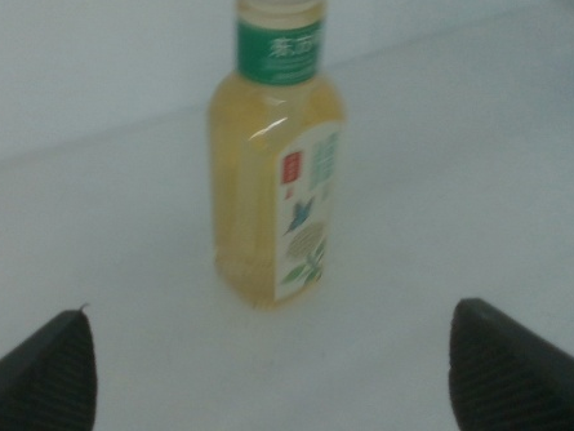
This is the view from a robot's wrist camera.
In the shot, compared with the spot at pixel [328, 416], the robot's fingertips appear higher.
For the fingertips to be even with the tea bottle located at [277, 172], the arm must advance 17.1 cm.
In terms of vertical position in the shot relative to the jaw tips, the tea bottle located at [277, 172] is further up.
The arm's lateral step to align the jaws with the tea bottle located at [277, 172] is 0.9 cm to the right.
